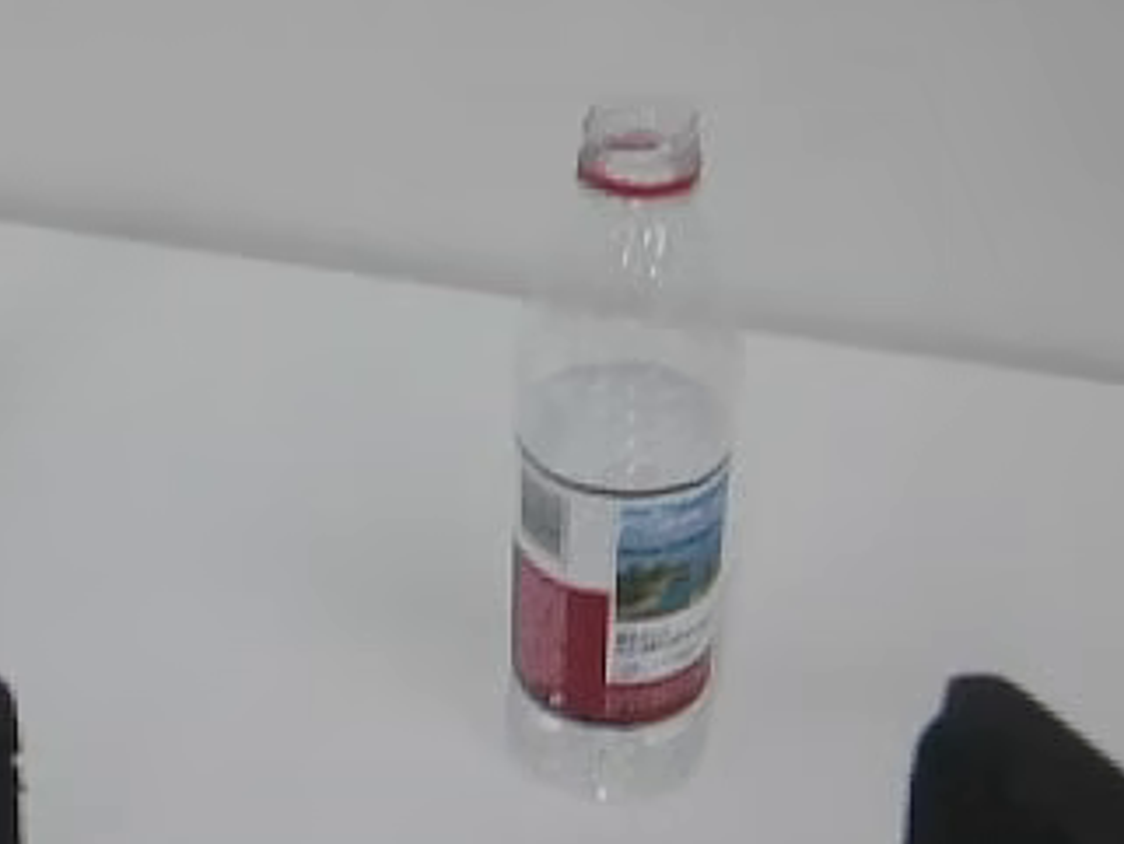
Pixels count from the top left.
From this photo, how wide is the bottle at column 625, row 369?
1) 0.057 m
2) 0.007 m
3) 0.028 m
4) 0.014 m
1
